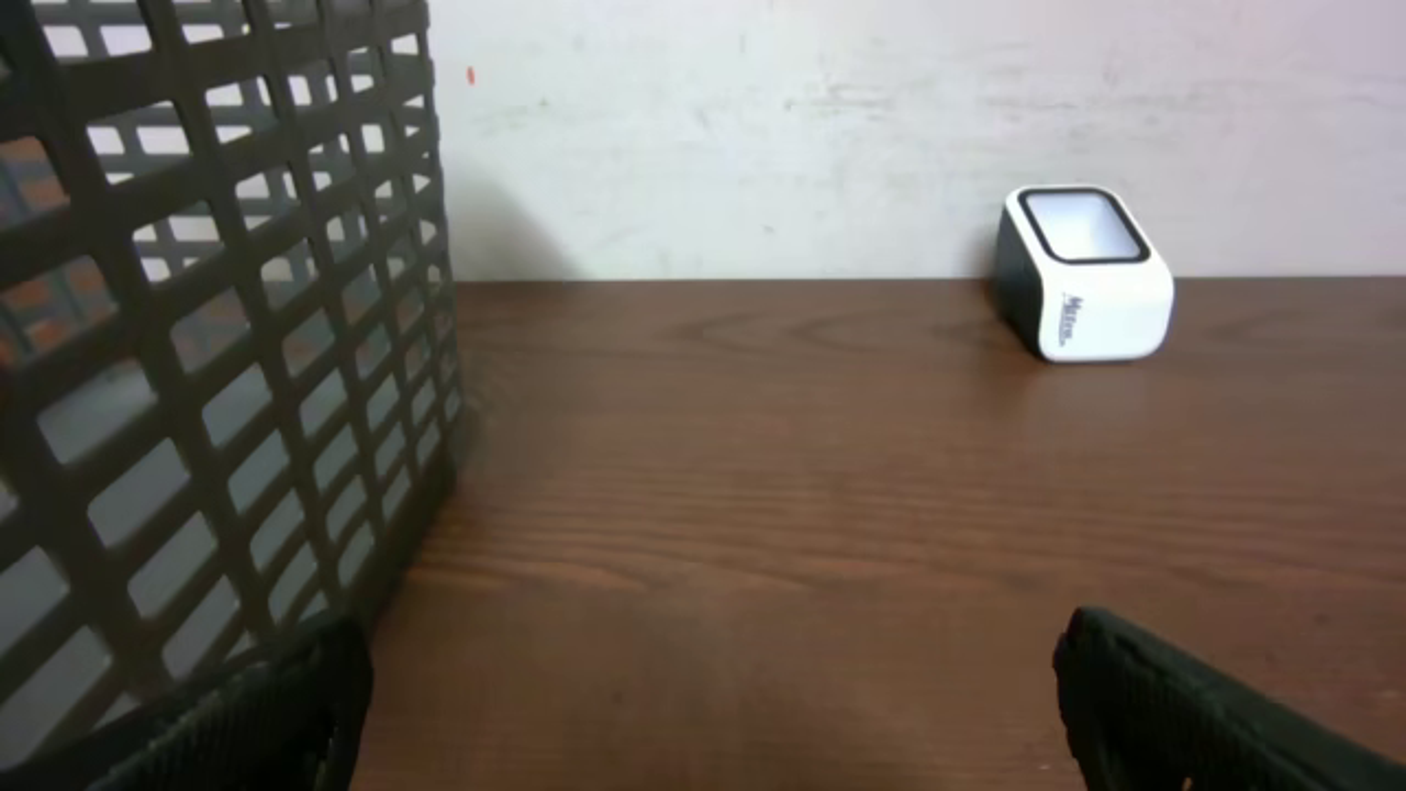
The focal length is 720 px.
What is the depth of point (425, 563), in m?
0.34
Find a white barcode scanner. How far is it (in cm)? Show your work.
Location: (1086, 288)
Edge pixels: (996, 274), (1169, 274)
Size in the image = 1169 − 996 = 173 px
Real size ≈ 11.3 cm
Depth = focal length × real size / size in the image = 720 × 11.3 / 173 = 47.0 cm
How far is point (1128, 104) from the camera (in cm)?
53.4
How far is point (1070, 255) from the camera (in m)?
0.48
